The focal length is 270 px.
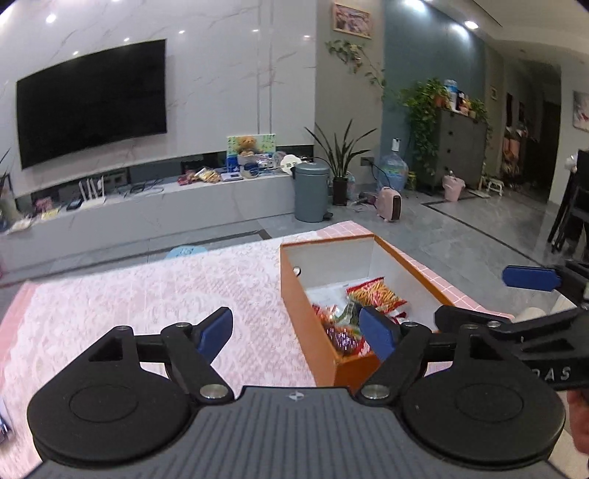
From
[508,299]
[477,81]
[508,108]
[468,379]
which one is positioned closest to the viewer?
[468,379]

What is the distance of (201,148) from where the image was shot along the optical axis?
1845 millimetres

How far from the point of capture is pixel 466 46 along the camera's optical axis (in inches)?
93.33

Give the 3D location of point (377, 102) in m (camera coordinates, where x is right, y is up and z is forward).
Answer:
(0.773, 1.358, 2.270)

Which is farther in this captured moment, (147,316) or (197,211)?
(197,211)

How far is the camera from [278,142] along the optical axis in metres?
2.084

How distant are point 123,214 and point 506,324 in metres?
1.919

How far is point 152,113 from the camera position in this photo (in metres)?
1.499

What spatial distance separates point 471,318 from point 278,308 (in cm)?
43.3

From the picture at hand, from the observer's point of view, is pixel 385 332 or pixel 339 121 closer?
pixel 385 332

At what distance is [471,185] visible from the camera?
294.9 cm

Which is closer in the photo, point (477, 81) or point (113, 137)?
point (113, 137)

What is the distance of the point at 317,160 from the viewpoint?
2.238 m

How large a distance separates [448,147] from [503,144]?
2346 mm

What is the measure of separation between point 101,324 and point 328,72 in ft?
7.646

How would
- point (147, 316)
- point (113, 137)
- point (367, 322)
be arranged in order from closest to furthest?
point (367, 322) < point (147, 316) < point (113, 137)

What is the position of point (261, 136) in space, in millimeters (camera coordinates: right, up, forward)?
(-260, 844, 1990)

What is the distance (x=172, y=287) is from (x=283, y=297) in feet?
0.852

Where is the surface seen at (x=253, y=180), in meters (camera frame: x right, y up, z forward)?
(-0.297, 0.459, 1.864)

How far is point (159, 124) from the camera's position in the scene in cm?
155.4

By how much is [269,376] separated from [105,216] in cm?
169.2

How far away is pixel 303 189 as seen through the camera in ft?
6.207

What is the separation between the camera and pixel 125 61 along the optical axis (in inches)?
48.53
